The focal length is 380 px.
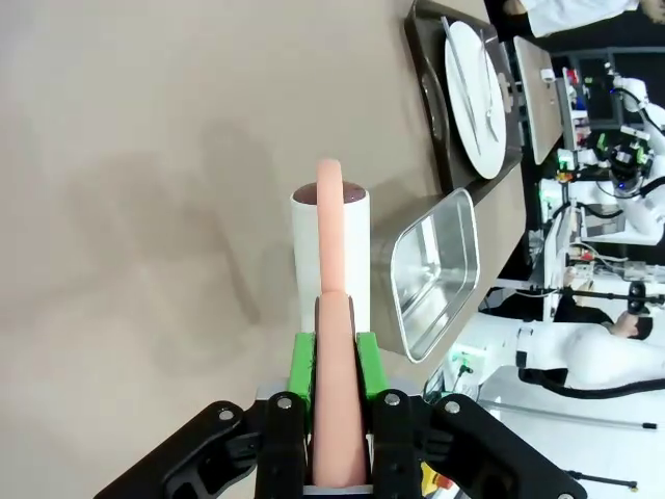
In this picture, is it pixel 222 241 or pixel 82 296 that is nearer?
pixel 82 296

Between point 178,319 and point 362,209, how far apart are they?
0.431ft

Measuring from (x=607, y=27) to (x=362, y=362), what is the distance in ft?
14.57

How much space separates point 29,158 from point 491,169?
604 millimetres

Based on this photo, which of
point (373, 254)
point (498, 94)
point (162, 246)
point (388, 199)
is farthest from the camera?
point (498, 94)

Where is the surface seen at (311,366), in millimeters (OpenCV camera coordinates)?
(-7, 38, 127)

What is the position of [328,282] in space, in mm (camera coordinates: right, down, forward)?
(-1, 11, 164)

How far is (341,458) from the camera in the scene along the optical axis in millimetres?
95

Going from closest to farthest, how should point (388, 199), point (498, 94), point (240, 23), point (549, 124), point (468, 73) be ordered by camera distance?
point (240, 23), point (388, 199), point (468, 73), point (498, 94), point (549, 124)

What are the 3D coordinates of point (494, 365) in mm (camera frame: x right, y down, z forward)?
(386, 258, 811)

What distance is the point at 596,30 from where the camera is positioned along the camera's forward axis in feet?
8.83

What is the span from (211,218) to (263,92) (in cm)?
10.4

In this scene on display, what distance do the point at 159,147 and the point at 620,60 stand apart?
172.64 inches

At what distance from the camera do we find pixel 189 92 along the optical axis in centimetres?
21.6

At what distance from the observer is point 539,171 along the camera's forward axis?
156.6cm

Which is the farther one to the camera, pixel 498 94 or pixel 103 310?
pixel 498 94

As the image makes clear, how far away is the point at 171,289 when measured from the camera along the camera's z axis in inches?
8.52

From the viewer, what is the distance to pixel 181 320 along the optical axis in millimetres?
221

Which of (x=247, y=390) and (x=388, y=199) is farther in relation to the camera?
(x=388, y=199)

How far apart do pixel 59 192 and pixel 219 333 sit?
5.36 inches

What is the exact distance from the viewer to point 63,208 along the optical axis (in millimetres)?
165

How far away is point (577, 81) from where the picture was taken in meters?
3.02

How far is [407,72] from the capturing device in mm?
409
